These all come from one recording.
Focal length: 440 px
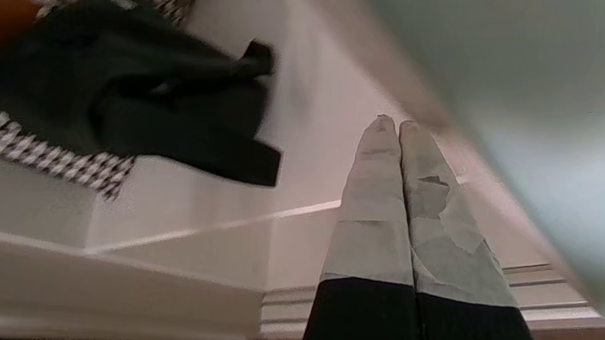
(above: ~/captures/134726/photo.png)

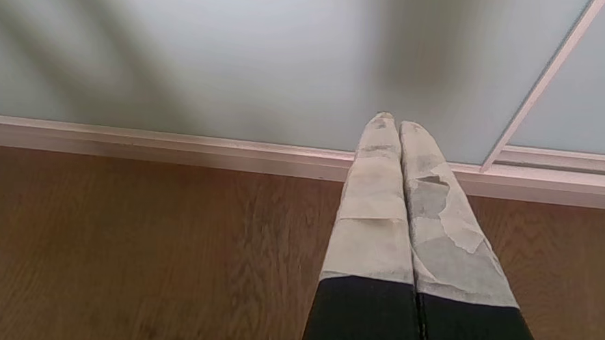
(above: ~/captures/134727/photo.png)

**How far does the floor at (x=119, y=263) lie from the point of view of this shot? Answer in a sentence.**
The estimated depth of the floor at (x=119, y=263) from the camera is 725 mm.

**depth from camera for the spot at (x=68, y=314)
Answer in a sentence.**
Measured from the camera, the spot at (x=68, y=314) is 699 mm away.

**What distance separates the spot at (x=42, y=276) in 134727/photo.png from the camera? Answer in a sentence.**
The depth at the spot at (x=42, y=276) in 134727/photo.png is 726 mm.

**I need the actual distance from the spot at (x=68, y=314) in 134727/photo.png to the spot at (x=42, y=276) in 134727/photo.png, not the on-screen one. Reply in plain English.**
Straight-line distance, the spot at (x=68, y=314) in 134727/photo.png to the spot at (x=42, y=276) in 134727/photo.png: 78 mm.

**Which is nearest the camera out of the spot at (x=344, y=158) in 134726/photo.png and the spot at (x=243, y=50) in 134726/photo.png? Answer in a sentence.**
Between the spot at (x=344, y=158) in 134726/photo.png and the spot at (x=243, y=50) in 134726/photo.png, the one that comes first in depth is the spot at (x=344, y=158) in 134726/photo.png.

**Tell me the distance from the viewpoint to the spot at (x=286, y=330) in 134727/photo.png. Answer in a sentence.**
Measured from the camera, the spot at (x=286, y=330) in 134727/photo.png is 667 mm away.

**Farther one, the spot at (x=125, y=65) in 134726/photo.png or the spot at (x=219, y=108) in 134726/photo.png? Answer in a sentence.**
Between the spot at (x=125, y=65) in 134726/photo.png and the spot at (x=219, y=108) in 134726/photo.png, the greater distance from the camera belongs to the spot at (x=219, y=108) in 134726/photo.png.

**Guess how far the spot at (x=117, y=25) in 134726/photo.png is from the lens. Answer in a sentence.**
The spot at (x=117, y=25) in 134726/photo.png has a depth from the camera of 559 mm.

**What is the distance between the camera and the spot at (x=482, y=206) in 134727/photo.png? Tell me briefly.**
The depth of the spot at (x=482, y=206) in 134727/photo.png is 717 mm.

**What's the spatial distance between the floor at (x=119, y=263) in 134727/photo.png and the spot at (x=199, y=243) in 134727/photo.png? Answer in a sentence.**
The floor at (x=119, y=263) in 134727/photo.png and the spot at (x=199, y=243) in 134727/photo.png are 123 mm apart.

